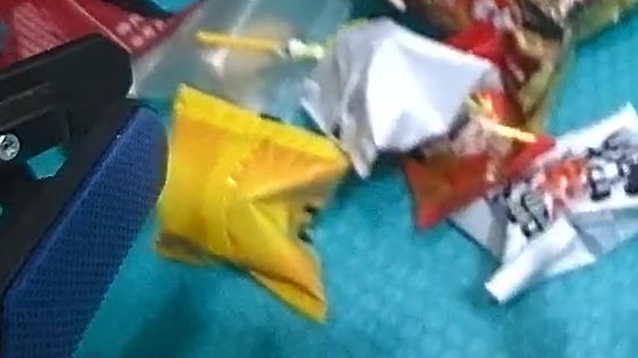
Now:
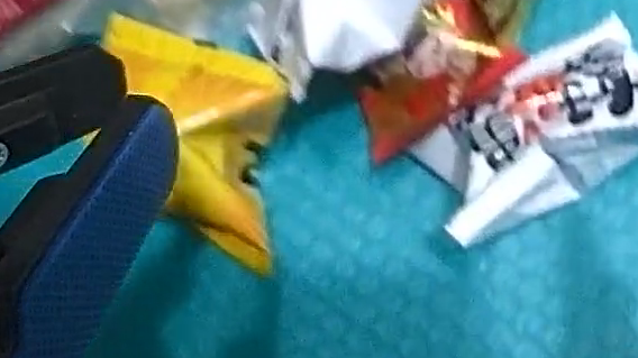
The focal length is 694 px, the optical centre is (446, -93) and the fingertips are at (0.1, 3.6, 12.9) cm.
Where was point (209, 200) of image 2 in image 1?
[272, 254]
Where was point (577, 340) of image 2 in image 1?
out of view
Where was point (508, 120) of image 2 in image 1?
[539, 197]
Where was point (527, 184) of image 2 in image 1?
[553, 250]
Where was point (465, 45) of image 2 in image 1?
[503, 130]
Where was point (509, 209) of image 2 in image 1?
[537, 270]
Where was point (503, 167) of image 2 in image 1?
[535, 236]
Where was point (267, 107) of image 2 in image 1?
[328, 177]
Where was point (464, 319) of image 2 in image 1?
out of view
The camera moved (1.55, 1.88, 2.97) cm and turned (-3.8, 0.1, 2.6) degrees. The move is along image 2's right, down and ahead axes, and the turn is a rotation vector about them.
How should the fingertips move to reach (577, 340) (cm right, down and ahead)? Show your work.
Match in image 1: out of view, so can't triangulate
Depth: about 15.0 cm
Right of the camera: about 3.4 cm
Down from the camera: about 11.1 cm
Offset = (right, down, depth) - fingertips = (3.4, 11.1, 15.0) - (0.1, 3.6, 12.9) = (3.3, 7.5, 2.1) cm
Between the fingers? no
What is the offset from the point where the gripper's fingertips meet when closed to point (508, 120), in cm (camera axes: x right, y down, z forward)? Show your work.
Match in image 1: (539, 197)
Lens distortion: too large to triangulate
Depth: about 17.1 cm
Right of the camera: about 1.6 cm
Down from the camera: about 5.5 cm
Offset = (right, down, depth) - fingertips = (1.6, 5.5, 17.1) - (0.1, 3.6, 12.9) = (1.5, 1.9, 4.2) cm
Between the fingers? no
